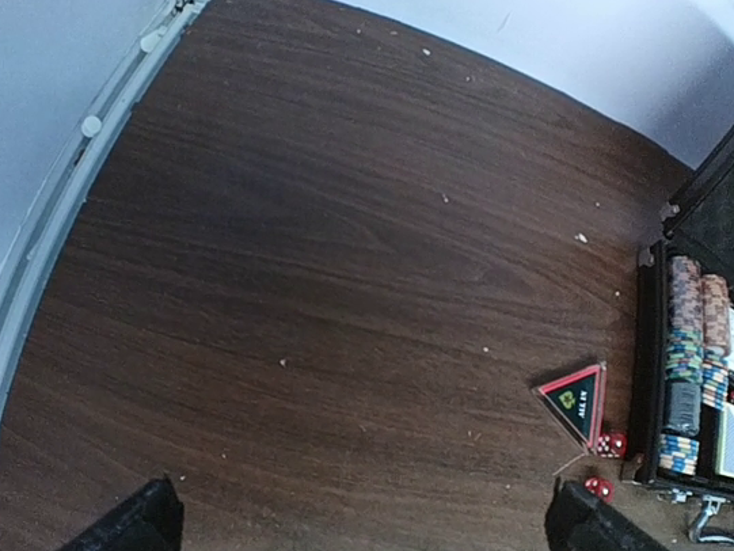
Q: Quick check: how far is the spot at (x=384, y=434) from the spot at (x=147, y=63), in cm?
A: I'd say 35 cm.
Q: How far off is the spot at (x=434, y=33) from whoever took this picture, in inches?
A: 16 in.
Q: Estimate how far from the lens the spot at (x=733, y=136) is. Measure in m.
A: Depth: 0.28 m.
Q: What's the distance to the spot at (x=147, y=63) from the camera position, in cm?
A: 33 cm.
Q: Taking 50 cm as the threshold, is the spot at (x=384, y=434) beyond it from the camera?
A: No.
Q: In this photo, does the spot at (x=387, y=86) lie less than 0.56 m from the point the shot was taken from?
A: Yes.
